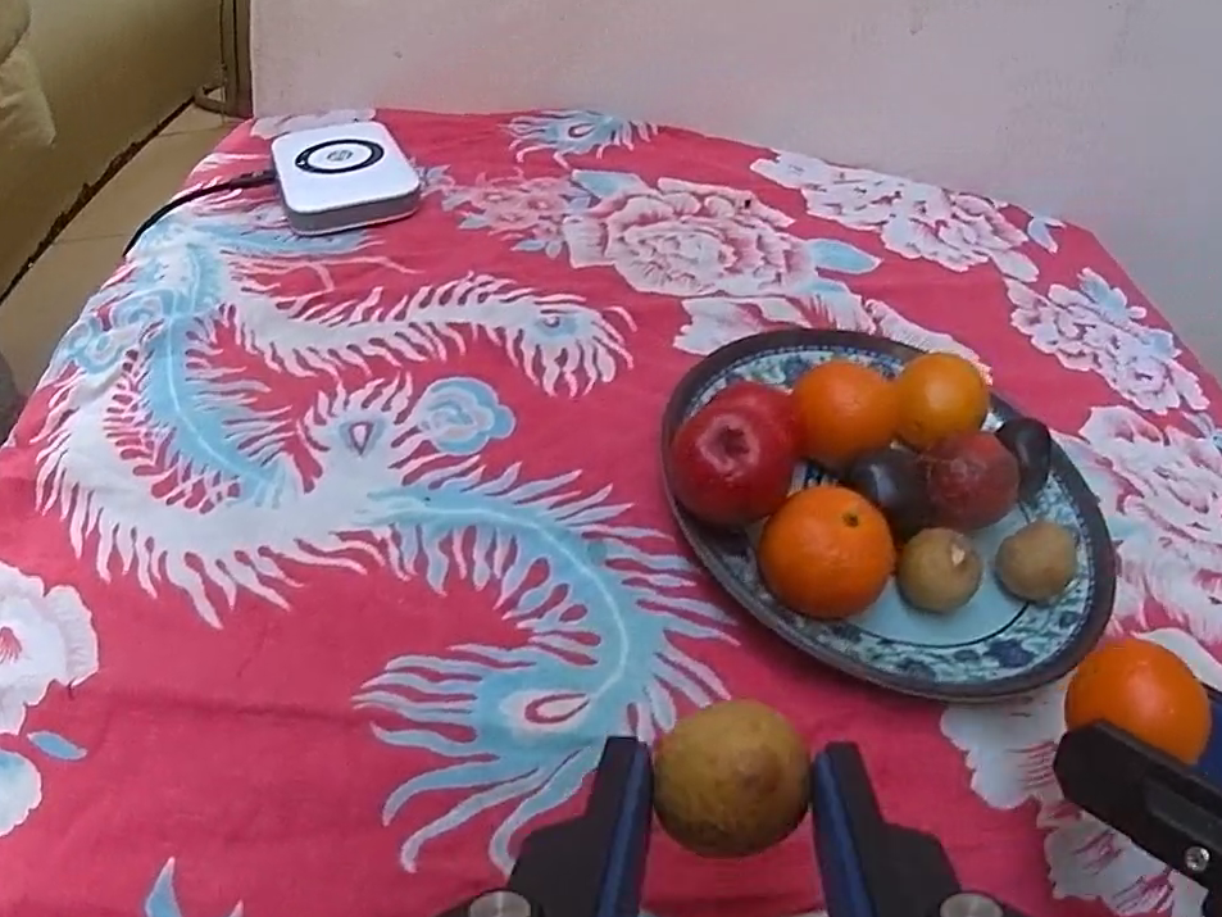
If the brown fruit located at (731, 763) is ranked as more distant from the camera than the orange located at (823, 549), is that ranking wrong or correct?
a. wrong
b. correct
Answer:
a
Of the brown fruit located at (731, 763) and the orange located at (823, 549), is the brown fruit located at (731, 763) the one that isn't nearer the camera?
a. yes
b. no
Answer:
b
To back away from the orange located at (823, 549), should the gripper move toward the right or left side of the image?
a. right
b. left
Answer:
b
